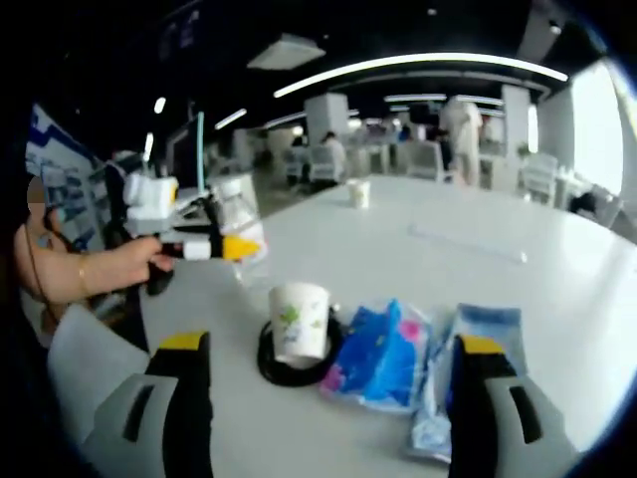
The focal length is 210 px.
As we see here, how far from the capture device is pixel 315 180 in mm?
3138

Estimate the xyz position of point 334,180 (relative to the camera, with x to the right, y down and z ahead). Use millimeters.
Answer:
(105, -886, 2916)

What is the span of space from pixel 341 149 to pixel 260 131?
2729mm

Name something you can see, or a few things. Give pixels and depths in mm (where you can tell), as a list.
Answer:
- blue tissue pack [384, 353]: 188 mm
- black ring [271, 361]
- flat sheet [468, 244]: 401 mm
- pale blue wipes pack [435, 406]: 143 mm
- paper cup [299, 322]: 208 mm

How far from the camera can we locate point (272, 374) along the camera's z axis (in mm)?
208

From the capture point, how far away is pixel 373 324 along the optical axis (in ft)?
0.81

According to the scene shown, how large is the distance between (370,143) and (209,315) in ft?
12.87

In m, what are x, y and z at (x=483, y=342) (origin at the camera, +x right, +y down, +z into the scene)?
(0.080, 0.051, 0.078)

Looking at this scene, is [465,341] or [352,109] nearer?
[465,341]

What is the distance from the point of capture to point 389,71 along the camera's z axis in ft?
11.90

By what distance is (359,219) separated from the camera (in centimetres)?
58.5

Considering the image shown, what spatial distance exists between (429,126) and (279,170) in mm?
3208

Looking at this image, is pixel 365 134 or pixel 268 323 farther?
pixel 365 134

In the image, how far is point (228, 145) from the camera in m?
4.21

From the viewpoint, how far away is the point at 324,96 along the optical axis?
3.94 metres

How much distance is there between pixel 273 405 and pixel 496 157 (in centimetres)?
326.1

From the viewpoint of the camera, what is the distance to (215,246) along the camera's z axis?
231 mm
